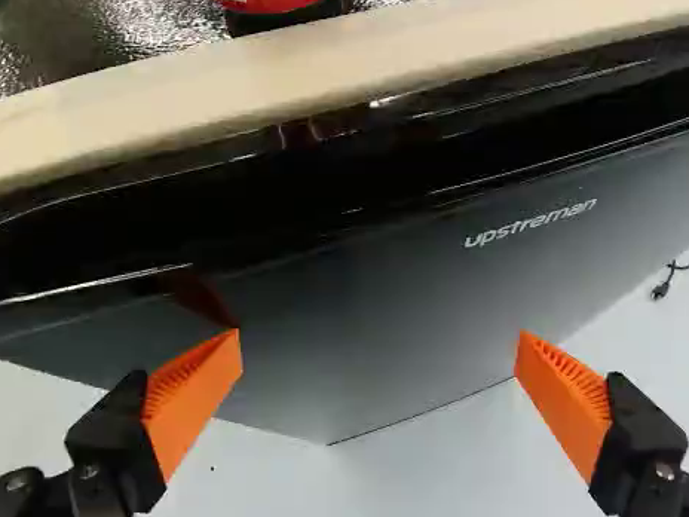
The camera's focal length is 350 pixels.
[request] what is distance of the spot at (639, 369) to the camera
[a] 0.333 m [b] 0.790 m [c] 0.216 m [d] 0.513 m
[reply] b
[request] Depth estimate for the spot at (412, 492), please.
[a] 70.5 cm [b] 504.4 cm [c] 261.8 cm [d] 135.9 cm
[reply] a
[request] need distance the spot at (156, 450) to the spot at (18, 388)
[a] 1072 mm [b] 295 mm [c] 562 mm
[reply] a
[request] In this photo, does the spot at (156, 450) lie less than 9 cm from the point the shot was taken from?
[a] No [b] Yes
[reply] a
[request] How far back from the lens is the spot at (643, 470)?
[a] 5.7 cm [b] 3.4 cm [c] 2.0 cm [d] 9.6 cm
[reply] d
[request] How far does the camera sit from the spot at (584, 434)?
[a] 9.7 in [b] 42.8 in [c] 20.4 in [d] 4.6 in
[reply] d
